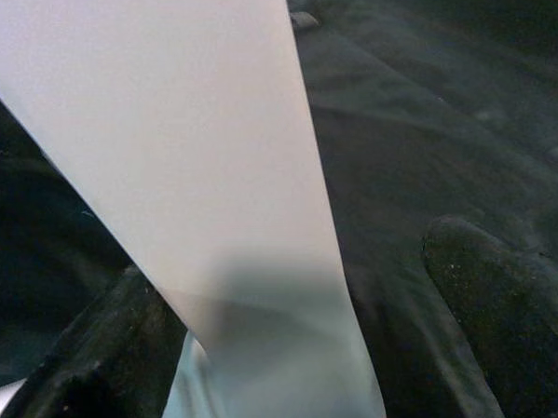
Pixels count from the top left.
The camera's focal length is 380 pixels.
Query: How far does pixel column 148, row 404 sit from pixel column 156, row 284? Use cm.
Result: 2.3 cm
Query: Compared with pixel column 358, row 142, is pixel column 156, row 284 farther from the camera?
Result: no
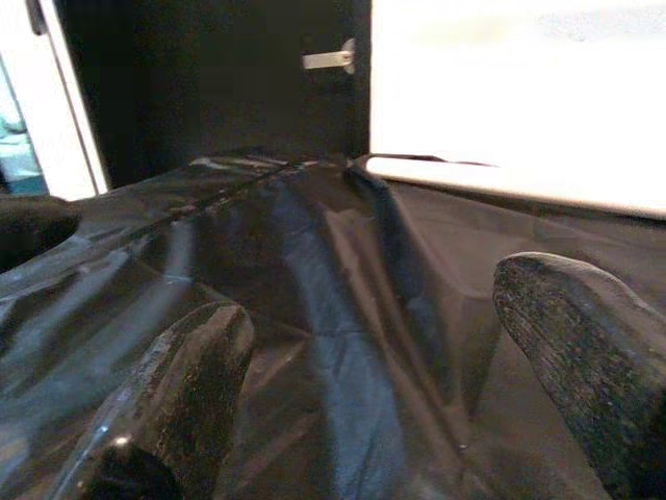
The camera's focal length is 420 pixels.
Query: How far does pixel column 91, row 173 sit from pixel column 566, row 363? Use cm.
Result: 116.8 cm
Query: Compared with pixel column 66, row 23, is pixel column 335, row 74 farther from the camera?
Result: no
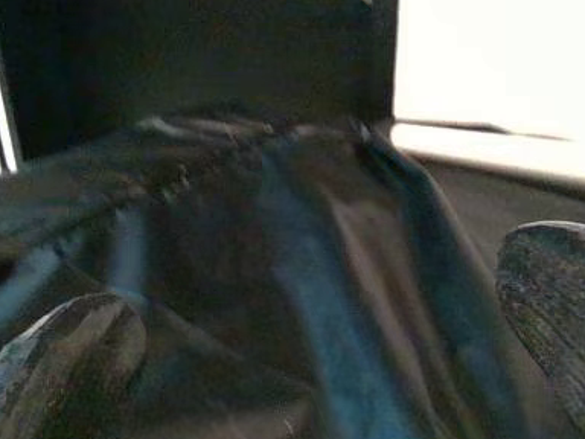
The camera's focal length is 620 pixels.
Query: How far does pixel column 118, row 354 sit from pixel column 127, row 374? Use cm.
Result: 0.4 cm
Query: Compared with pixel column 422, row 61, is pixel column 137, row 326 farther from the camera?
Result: no
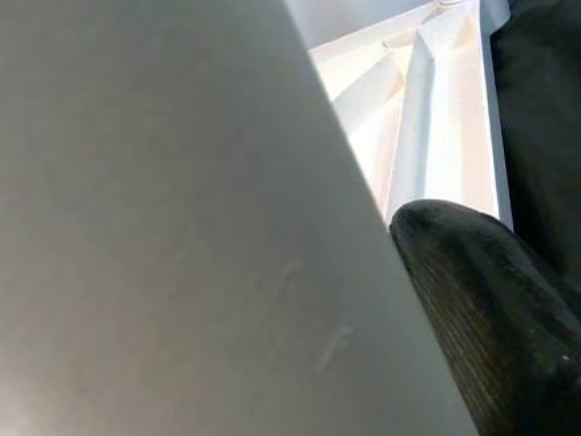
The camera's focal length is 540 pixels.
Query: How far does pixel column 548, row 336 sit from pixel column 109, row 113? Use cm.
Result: 6.1 cm
